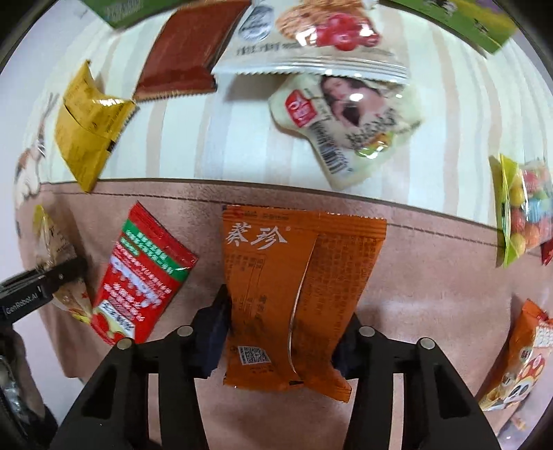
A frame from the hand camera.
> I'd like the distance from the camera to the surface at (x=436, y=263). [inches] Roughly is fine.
It's about 4 inches away.
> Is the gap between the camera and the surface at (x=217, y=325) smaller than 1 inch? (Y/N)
N
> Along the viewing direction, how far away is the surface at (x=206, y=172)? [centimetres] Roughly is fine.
Roughly 12 centimetres.
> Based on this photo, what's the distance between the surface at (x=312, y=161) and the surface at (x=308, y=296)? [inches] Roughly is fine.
3 inches or so.
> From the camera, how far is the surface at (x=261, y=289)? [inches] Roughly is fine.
It's 3 inches away.
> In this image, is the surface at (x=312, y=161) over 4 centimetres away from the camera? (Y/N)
Y
